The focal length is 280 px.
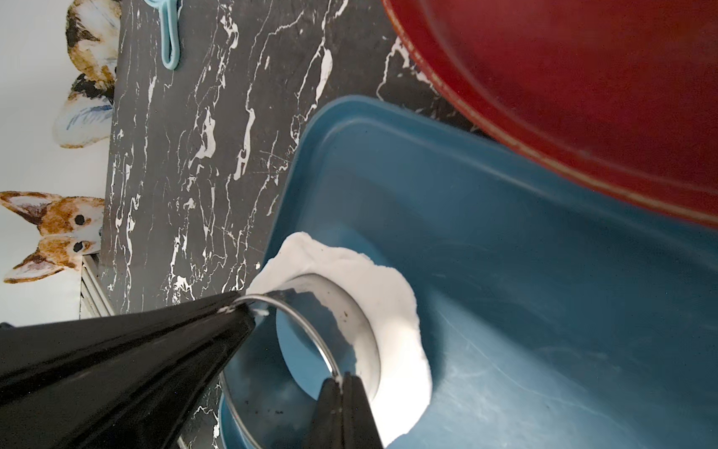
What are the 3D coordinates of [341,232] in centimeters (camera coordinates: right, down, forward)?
(-1.1, 0.5, 16.5)

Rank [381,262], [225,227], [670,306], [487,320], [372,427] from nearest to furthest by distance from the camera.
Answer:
1. [372,427]
2. [670,306]
3. [487,320]
4. [381,262]
5. [225,227]

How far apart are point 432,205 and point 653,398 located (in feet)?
0.32

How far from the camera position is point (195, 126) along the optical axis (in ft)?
0.84

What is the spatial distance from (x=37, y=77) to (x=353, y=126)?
1.625 ft

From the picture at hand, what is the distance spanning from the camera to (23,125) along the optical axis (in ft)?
1.21

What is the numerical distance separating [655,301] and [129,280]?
487 millimetres

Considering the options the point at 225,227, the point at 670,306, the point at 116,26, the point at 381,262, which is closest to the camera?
the point at 670,306

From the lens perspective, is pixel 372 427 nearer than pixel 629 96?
Yes

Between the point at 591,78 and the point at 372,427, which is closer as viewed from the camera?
the point at 372,427

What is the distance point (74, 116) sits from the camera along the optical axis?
402 millimetres

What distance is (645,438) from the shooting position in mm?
99

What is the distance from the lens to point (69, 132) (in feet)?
1.33

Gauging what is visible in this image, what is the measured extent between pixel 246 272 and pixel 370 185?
13.1 cm

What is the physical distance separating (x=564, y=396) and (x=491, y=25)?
142 millimetres

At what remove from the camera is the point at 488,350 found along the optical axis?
12.4 cm

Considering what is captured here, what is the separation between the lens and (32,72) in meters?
0.36

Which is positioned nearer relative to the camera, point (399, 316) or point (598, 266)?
point (598, 266)

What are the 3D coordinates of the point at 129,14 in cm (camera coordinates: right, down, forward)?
(-27.7, -23.6, 32.9)

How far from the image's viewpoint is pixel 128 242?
35.7cm

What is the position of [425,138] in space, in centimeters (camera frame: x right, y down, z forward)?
(3.1, -3.8, 13.8)

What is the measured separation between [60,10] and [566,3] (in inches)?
22.16

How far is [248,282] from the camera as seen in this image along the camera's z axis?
0.725 ft
